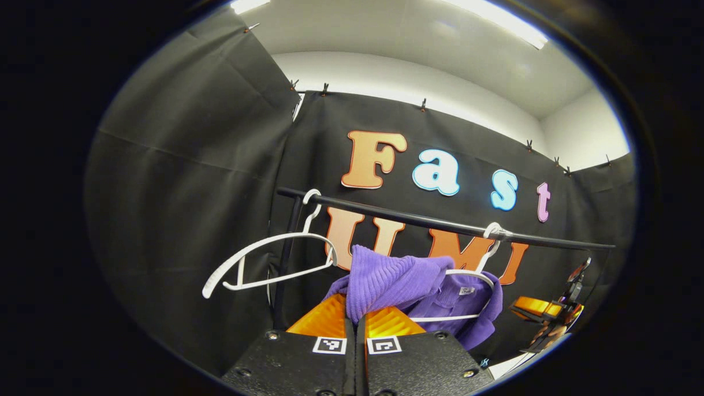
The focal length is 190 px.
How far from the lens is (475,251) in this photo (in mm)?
637

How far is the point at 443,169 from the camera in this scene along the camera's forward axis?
2.382 ft

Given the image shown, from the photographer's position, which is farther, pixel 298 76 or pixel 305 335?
pixel 298 76

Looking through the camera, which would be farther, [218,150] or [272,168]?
[272,168]

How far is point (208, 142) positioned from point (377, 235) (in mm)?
721

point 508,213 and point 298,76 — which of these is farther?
point 298,76

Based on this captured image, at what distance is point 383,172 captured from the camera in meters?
0.747

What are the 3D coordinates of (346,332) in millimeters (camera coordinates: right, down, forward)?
(-4, 81, 73)

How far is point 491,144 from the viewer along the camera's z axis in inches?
28.61

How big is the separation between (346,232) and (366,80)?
1033mm

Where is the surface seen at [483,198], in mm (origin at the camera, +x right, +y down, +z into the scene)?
(591, -1, 679)

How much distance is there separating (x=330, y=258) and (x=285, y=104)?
32.67 inches

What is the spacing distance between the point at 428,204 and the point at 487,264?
0.439 metres

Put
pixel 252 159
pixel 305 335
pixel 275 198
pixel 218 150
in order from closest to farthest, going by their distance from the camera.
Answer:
1. pixel 305 335
2. pixel 218 150
3. pixel 252 159
4. pixel 275 198

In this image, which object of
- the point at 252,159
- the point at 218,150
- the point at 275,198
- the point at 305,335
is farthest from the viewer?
the point at 275,198

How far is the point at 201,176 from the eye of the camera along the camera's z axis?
1.342 ft

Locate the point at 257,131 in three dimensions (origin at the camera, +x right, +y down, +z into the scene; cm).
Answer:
(-38.2, -30.4, 63.4)

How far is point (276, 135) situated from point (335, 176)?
35.5cm

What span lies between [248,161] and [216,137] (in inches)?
7.17

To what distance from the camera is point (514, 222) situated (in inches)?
24.77

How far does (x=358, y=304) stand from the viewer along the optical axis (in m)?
0.096

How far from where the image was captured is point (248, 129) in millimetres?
578

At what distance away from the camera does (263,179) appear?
699mm
